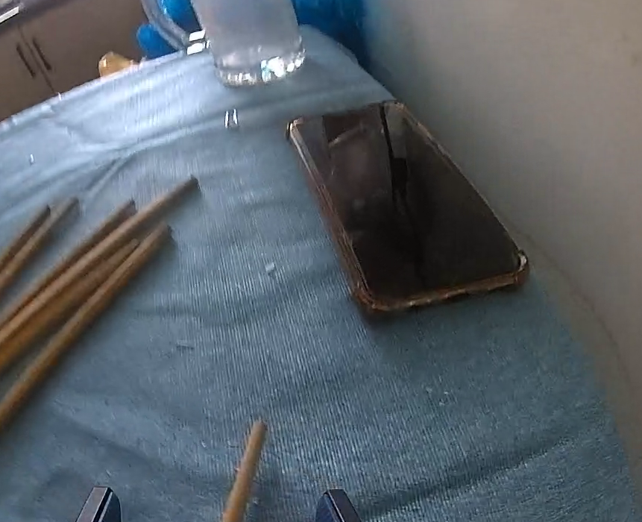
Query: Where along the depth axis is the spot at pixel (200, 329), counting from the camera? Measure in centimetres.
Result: 18.6 centimeters
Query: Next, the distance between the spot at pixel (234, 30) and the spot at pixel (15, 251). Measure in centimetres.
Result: 24.1 centimeters
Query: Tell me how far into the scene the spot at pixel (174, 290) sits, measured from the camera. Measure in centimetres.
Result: 20.4 centimeters
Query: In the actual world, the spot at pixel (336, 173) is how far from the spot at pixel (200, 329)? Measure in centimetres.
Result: 11.3 centimeters
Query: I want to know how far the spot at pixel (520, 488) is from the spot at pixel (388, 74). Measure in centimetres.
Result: 57.5 centimeters
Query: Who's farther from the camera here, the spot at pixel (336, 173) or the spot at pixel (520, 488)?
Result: the spot at pixel (336, 173)
